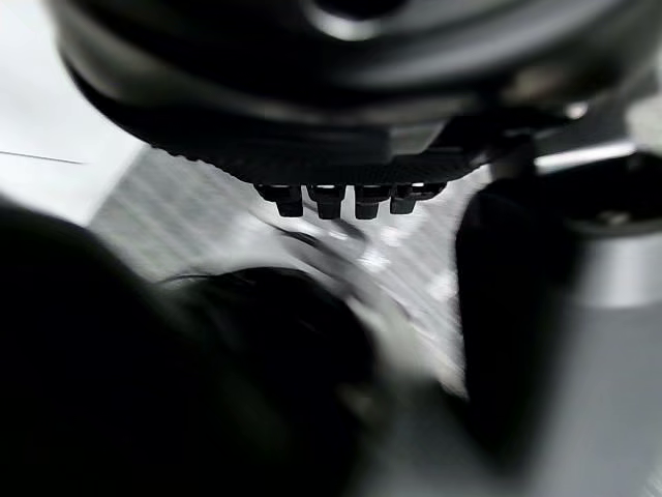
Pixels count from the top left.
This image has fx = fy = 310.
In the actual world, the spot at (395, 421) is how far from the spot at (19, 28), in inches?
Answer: 21.9 inches.
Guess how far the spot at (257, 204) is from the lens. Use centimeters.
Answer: 69.7 centimeters.
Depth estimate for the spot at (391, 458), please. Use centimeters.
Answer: 7.1 centimeters.
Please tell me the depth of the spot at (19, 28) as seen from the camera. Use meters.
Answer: 0.329 meters.
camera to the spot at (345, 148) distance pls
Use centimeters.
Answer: 5.0 centimeters.
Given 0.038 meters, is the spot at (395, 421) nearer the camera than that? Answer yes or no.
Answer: No.
